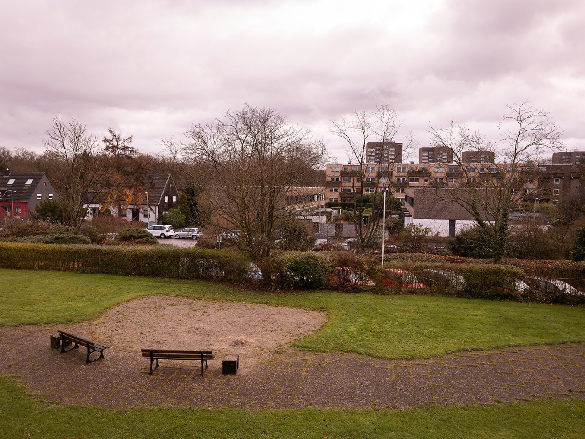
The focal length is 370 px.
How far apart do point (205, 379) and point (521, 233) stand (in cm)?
2436

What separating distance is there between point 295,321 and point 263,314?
1.30 metres

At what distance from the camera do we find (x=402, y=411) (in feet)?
21.6

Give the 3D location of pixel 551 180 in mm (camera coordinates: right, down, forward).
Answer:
(23079, -3486, 32743)

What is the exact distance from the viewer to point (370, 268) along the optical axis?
52.5ft

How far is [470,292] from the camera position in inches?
619

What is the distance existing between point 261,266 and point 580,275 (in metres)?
13.2

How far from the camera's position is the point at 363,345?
9.55m

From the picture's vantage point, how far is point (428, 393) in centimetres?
722

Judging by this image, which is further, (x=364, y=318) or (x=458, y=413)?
(x=364, y=318)

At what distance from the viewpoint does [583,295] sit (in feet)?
48.4

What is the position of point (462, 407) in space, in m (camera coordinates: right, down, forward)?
(3.10, 3.43, 6.71)

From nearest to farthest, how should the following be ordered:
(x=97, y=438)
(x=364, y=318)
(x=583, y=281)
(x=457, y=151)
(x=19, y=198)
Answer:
1. (x=97, y=438)
2. (x=364, y=318)
3. (x=583, y=281)
4. (x=457, y=151)
5. (x=19, y=198)

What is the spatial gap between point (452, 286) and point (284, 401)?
37.7 feet

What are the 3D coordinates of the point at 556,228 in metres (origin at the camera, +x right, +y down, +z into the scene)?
(18.86, 0.68, 26.21)

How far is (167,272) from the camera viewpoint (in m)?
18.2

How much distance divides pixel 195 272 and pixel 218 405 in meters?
11.7

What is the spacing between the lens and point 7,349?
29.5 feet

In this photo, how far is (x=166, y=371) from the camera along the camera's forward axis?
796 centimetres

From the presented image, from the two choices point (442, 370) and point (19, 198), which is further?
point (19, 198)

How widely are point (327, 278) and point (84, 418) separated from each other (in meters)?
11.3

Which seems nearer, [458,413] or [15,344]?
[458,413]

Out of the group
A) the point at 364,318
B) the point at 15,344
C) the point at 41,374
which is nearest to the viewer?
the point at 41,374
